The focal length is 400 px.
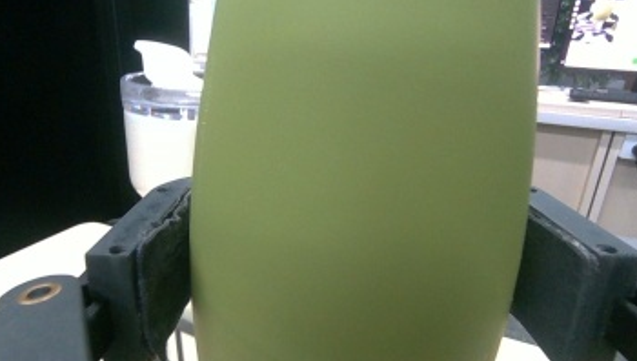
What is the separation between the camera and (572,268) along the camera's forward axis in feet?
0.236

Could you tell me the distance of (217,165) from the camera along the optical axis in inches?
2.58

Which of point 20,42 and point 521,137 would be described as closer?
point 521,137

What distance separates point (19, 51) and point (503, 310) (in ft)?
4.717

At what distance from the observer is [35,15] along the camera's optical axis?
1.132 meters

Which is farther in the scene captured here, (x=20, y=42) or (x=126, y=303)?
(x=20, y=42)

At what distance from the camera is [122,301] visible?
0.220 ft

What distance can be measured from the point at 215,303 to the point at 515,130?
5.8 cm

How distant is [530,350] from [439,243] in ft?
1.365

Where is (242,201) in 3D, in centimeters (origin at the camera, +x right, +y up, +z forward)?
(-1.2, -0.3, 6.3)

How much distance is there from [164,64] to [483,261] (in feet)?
0.769

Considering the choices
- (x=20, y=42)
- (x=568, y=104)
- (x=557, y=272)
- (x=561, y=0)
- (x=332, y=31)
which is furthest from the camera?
(x=561, y=0)

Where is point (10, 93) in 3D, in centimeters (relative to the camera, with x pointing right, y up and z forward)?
(-90.2, 25.3, 111.1)

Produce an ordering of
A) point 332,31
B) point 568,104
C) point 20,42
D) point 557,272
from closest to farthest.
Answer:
point 332,31 → point 557,272 → point 20,42 → point 568,104

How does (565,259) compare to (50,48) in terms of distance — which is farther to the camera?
(50,48)

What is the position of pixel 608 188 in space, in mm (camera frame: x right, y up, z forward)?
(958, -26, 1333)

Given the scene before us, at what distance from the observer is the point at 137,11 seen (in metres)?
1.328

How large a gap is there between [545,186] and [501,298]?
5.020 ft

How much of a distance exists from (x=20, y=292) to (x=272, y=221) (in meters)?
0.042

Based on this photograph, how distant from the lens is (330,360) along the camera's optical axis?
2.58 inches

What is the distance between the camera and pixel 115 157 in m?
1.435

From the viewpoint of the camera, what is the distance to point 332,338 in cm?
6.4

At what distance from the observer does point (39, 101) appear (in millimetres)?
1188
